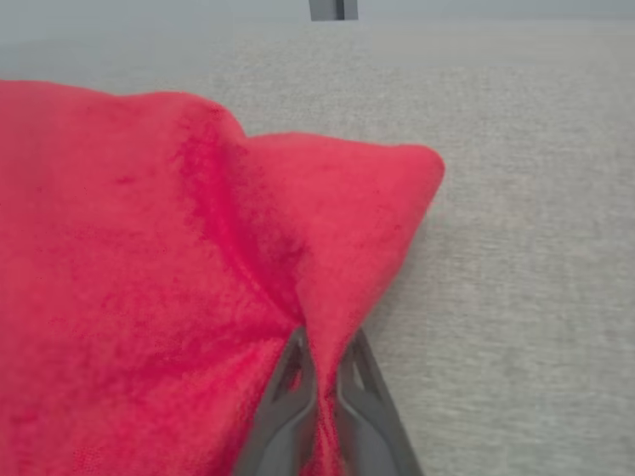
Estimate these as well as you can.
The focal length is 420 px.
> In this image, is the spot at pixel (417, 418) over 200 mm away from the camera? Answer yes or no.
No.
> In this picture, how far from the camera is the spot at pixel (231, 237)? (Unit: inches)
4.6 in.
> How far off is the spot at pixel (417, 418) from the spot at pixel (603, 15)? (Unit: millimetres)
647 mm.
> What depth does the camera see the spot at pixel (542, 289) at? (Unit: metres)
0.122 m.
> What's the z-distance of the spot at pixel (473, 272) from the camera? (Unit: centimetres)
12.8 cm.
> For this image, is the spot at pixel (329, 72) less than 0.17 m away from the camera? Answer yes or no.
No.
